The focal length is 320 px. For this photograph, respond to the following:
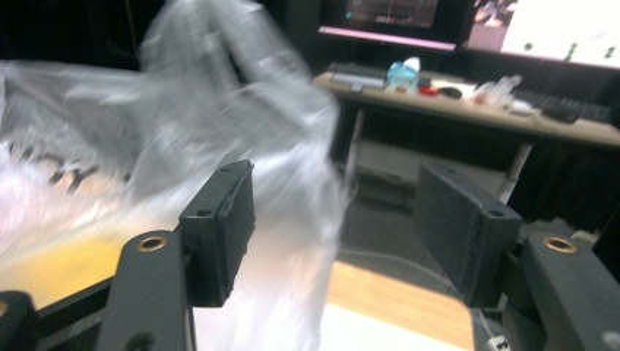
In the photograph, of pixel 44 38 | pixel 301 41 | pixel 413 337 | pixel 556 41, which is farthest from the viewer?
pixel 301 41

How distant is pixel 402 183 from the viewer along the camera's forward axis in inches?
80.13

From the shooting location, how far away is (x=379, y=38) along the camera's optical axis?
1.376m

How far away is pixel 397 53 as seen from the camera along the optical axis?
1.484 metres

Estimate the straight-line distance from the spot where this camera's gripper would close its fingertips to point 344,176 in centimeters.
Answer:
163.7

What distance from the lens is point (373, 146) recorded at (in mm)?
1615

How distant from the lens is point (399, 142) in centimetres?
157.4

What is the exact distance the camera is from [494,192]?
1490 mm

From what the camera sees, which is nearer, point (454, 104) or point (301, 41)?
point (454, 104)

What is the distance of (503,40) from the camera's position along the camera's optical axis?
1.209 meters

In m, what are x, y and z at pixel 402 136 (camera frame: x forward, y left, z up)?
(1.559, -0.458, 0.189)

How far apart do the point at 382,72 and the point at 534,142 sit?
2.115 feet

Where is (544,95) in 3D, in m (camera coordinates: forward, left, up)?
(1.175, -0.876, 0.296)

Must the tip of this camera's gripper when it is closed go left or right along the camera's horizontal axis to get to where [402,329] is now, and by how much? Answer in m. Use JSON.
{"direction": "right", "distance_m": 0.100}

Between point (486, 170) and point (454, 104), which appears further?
point (486, 170)

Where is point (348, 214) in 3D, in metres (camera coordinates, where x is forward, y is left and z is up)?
(1.710, -0.211, -0.210)

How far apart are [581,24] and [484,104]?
1.387 ft

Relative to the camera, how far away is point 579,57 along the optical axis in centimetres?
110.4

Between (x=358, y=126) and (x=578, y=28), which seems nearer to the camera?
(x=578, y=28)

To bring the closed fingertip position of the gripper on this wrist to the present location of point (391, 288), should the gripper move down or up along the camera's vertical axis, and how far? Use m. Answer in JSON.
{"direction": "down", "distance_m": 0.152}

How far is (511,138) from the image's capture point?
929mm

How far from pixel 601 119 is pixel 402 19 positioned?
2.590 ft

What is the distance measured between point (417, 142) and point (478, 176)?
0.324 m

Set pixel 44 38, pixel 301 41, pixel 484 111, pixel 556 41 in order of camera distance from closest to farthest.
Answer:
pixel 484 111 → pixel 556 41 → pixel 44 38 → pixel 301 41

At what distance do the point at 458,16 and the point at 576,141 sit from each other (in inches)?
26.53

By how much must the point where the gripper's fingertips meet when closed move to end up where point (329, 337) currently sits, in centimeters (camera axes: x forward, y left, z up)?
(24.0, -1.4, -17.4)

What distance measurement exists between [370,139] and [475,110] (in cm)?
63.5
